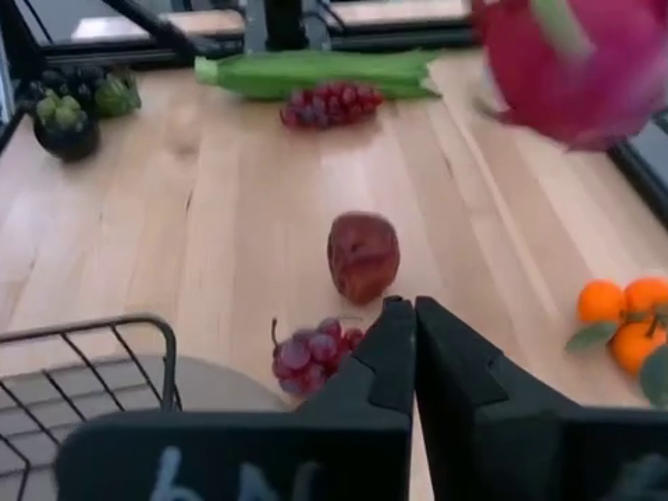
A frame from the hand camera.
**Question:** Where along the depth axis is the surface at (582, 397), counting from the camera? Give it in inches. Just the number.
**Answer:** 13.0

**Question:** Range to the tangerines near (632, 327)? Give it in inches. Just the number.
**Answer:** 13.3

**Question:** how far away is the surface at (448, 42) from the camera in this shot
Give it in inches. Just the number.
**Answer:** 27.8

**Question:** distance from camera to the surface at (267, 159)? Give it in inches. Just the number.
**Answer:** 21.1

**Question:** Quick one: depth of the surface at (594, 400)? Give it in inches. Just the number.
**Answer:** 13.0

**Question:** Which of these two is further from the camera: the surface at (376, 331), the surface at (312, 117)?
**Answer:** surface at (312, 117)

**Question:** Tell me the distance from the viewpoint to the surface at (525, 259). Give it in inches. Just the number.
**Answer:** 16.5

